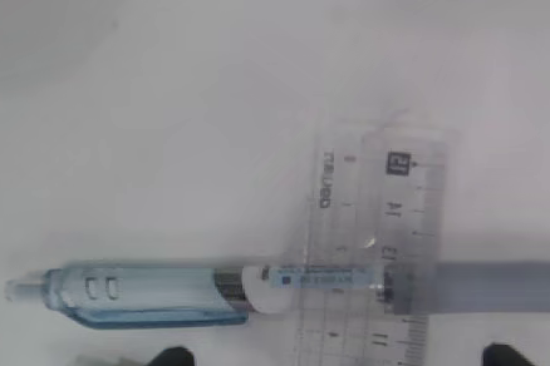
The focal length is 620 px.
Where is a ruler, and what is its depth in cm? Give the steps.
Location: (378, 182)
Endpoints: (298, 333), (425, 346)
Size in pixels = √((425 - 298)² + (346 - 333)²) = 128 px
Physical size ≈ 3.1 cm
Depth = focal length × physical size / size in pixels = 620 × 3.1 / 128 = 15.0 cm
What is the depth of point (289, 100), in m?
0.147
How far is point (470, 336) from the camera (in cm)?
14.8
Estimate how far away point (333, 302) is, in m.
0.151
